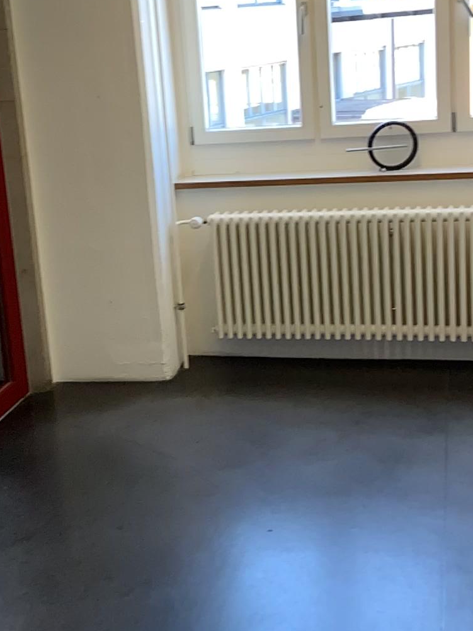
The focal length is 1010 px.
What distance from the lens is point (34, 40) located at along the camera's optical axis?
4.34 meters

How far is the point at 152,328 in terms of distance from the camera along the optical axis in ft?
15.2

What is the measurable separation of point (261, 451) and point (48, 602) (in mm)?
1158

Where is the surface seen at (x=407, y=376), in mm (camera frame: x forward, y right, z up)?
(4573, 760, -266)

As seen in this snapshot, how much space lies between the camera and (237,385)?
457 cm

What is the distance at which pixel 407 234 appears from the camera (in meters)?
4.50

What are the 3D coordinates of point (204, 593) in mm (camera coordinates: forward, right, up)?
(2962, -94, -793)

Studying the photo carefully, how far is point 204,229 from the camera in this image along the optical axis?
4731 mm

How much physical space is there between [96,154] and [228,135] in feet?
2.49

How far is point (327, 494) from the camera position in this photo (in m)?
3.50

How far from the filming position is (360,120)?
479cm

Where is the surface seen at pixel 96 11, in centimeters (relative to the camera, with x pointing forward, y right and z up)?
(424, -61, 131)

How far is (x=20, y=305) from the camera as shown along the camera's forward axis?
15.1 feet

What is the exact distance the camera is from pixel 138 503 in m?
3.51
